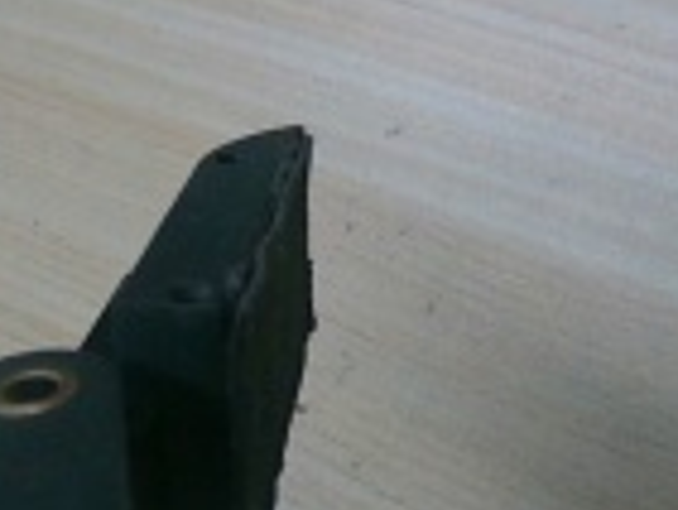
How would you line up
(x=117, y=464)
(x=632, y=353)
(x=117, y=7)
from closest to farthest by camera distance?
(x=117, y=464) → (x=632, y=353) → (x=117, y=7)

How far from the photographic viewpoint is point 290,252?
9.0cm

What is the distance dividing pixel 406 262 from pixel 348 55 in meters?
0.040

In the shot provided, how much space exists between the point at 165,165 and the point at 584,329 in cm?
7.5

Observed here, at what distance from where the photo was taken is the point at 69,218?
0.177 m

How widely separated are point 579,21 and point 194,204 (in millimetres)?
92

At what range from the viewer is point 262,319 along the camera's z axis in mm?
80

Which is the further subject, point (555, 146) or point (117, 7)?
point (117, 7)

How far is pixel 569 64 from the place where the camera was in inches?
6.13

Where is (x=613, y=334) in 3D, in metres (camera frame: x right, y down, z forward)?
(0.036, 0.010, 0.136)

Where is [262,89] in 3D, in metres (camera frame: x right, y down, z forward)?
(-0.012, -0.028, 0.175)

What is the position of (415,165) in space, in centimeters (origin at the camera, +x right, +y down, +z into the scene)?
(1.2, -1.4, 15.8)

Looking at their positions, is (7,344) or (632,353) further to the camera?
(7,344)

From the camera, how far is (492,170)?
15.3cm

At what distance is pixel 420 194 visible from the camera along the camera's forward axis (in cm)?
15.5

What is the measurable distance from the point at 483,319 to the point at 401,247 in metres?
0.017

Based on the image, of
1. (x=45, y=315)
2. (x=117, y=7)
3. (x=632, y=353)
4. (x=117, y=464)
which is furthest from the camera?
(x=117, y=7)

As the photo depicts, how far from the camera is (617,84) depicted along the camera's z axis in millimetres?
151

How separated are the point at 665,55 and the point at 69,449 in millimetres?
114

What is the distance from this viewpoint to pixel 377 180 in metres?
0.159

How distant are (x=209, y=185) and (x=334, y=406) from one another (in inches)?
2.46

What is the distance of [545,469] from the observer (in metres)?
0.132
